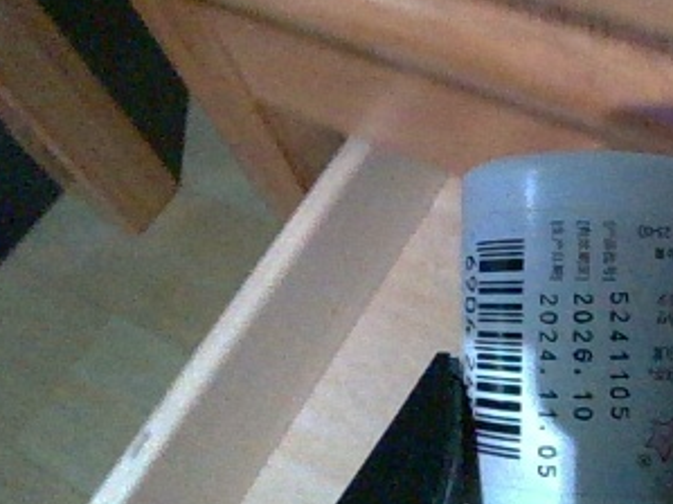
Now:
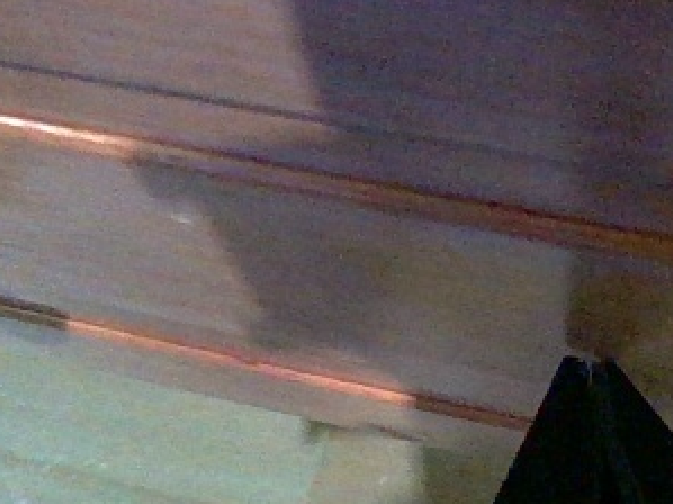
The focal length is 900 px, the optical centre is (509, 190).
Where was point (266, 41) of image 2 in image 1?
out of view
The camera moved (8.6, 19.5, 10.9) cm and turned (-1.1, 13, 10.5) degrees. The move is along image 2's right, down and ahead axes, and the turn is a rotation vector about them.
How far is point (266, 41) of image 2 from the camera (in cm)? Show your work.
Same point in image 1: out of view, so can't triangulate
Depth ≈ 6.0 cm
